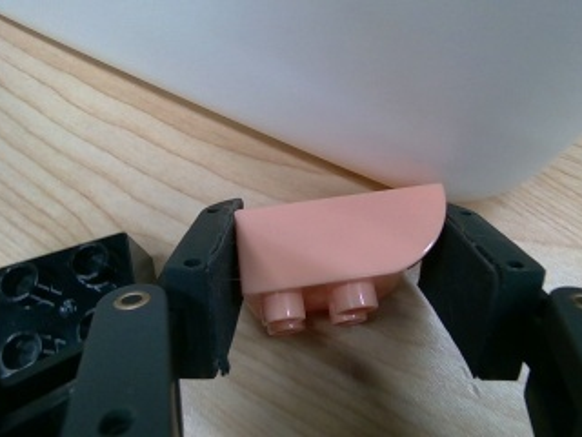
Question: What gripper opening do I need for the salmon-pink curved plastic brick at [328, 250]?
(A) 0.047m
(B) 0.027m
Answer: (B) 0.027m

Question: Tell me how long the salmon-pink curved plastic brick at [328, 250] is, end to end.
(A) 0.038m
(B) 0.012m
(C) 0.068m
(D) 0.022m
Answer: (A) 0.038m

